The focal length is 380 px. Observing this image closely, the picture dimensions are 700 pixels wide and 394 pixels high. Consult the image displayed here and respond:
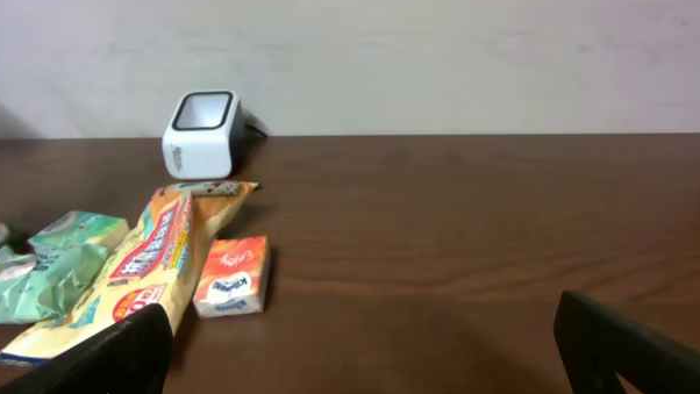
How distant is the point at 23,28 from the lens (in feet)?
1.863

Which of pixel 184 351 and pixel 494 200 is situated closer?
pixel 184 351

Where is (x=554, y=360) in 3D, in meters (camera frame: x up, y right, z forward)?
(-0.114, 0.142, 0.258)

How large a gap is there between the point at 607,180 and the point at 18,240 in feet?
2.157

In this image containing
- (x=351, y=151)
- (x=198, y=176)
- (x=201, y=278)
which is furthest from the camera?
(x=351, y=151)

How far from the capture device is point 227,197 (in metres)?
0.368

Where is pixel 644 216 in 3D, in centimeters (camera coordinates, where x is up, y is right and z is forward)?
(-2.1, 31.3, 39.2)

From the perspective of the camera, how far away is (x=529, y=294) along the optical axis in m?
0.310

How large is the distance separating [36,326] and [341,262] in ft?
0.799

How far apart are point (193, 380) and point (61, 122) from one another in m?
0.604

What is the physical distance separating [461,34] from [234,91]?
35.1 cm

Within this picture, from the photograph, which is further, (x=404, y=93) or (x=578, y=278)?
(x=404, y=93)

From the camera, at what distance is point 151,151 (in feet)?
1.946

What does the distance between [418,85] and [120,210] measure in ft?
1.428

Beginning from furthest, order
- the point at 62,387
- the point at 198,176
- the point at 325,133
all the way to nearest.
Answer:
the point at 325,133 → the point at 198,176 → the point at 62,387

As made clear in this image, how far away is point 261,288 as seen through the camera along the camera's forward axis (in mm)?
301

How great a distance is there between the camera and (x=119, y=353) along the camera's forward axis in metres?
0.075

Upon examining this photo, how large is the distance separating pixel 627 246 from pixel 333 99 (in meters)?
0.424

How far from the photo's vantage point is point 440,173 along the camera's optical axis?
492 millimetres

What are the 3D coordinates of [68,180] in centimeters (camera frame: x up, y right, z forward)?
(2.3, -39.2, 52.4)

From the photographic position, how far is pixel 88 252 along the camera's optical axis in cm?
32.8

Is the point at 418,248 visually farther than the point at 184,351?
Yes

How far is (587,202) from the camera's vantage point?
41.8 centimetres
